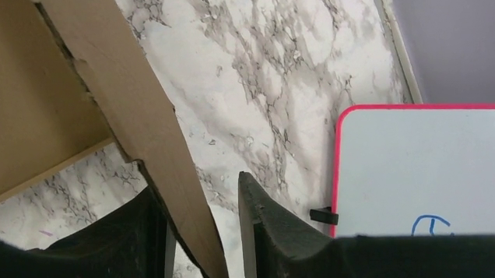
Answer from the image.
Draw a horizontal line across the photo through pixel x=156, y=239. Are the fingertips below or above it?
In the photo, the fingertips are above pixel x=156, y=239.
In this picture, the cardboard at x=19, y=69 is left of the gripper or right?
Left, no doubt.
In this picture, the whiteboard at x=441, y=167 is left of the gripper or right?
Right, no doubt.
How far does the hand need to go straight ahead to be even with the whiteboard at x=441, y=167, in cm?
Approx. 11.6 cm.
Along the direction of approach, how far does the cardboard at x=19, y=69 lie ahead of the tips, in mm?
About 163 mm along the axis.
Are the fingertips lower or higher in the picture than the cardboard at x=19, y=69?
In the picture, the fingertips appear lower than the cardboard at x=19, y=69.
